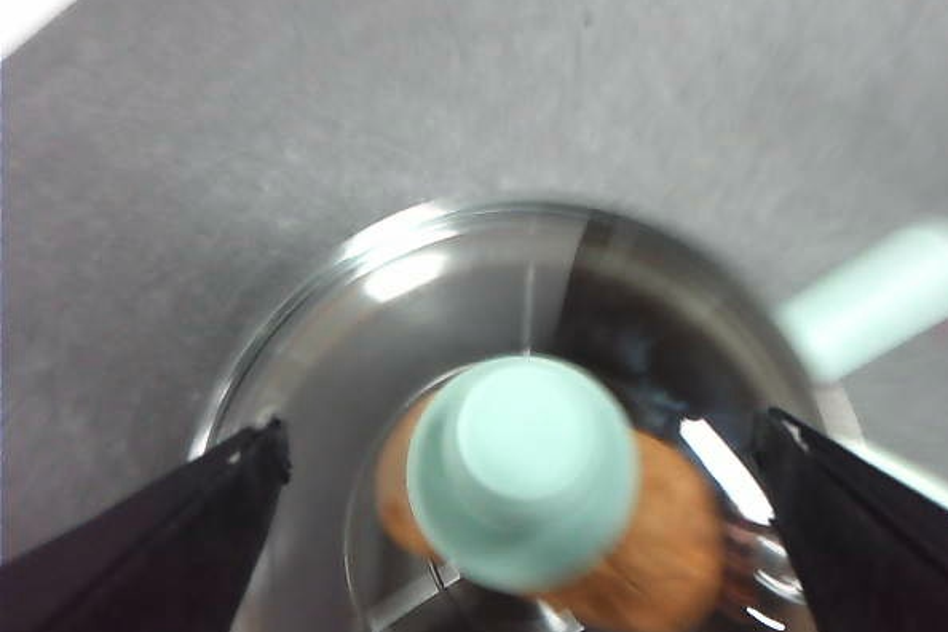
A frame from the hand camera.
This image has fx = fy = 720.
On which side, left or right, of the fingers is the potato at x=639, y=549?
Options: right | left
right
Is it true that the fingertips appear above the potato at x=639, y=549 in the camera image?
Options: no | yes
yes
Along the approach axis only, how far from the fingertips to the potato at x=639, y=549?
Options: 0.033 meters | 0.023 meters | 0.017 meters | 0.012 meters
0.033 meters
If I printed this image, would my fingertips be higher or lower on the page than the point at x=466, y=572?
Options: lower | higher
higher
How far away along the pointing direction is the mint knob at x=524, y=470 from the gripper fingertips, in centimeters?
0.7 centimeters.
